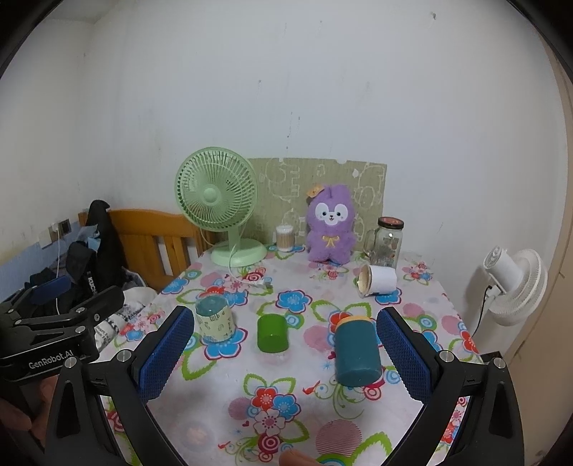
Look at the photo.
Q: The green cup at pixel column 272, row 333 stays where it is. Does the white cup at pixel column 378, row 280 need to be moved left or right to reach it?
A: Left.
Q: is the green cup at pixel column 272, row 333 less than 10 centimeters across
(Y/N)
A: Y.
